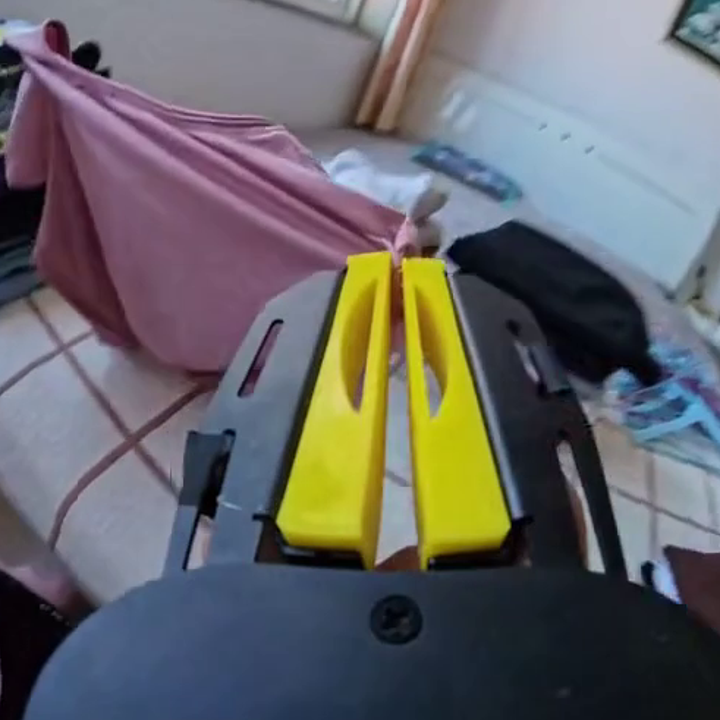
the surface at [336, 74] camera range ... 1.70 m.
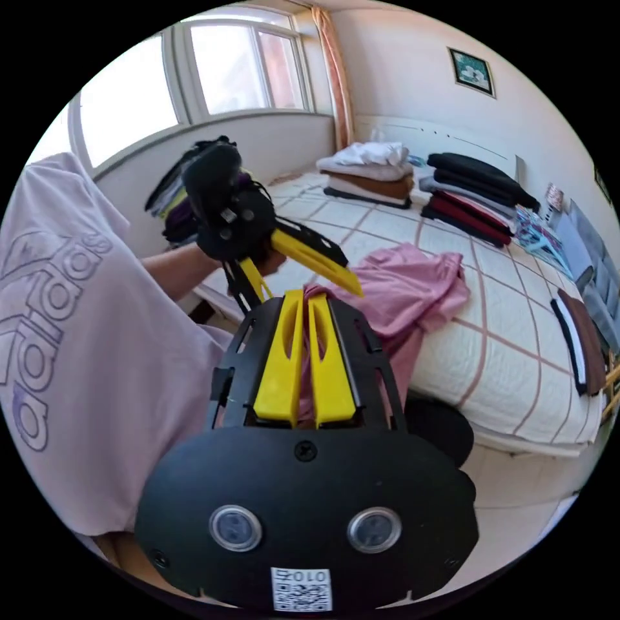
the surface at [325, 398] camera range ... 0.07 m.
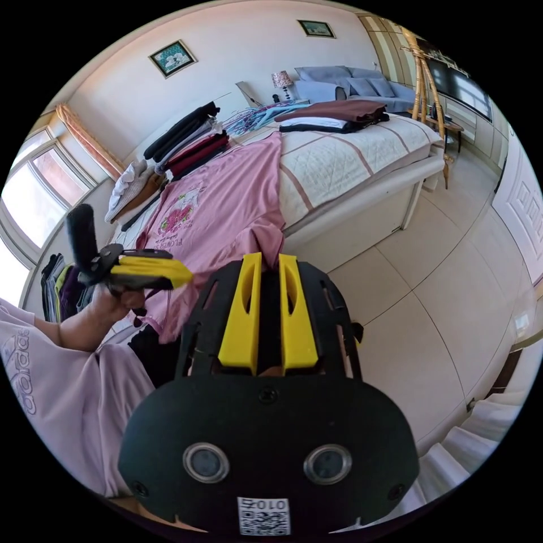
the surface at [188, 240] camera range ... 0.30 m.
